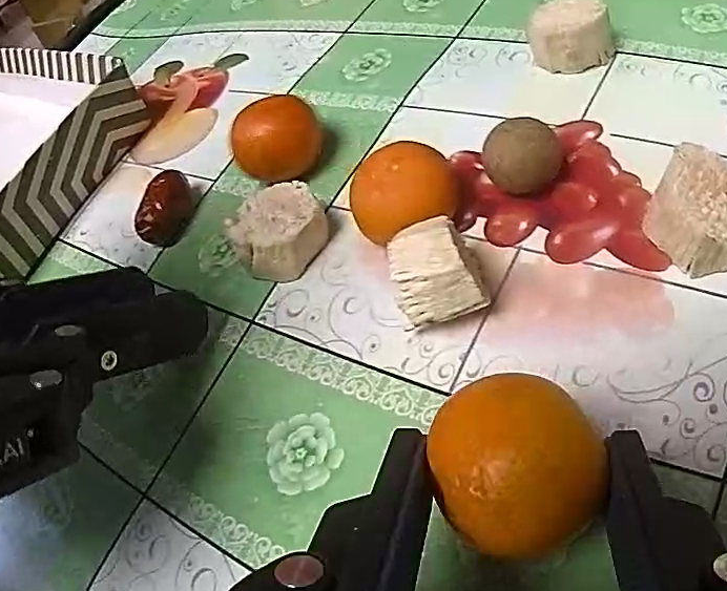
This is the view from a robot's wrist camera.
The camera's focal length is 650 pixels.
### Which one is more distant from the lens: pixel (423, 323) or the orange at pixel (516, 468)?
For pixel (423, 323) versus the orange at pixel (516, 468), the deeper object is pixel (423, 323).

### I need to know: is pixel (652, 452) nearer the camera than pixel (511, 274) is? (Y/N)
Y

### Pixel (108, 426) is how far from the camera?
In this image, the depth of pixel (108, 426) is roughly 18.8 cm.

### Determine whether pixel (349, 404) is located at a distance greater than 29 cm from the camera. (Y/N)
N

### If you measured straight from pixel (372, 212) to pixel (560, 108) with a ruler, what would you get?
From pixel (372, 212) to pixel (560, 108) it is 7.6 cm.

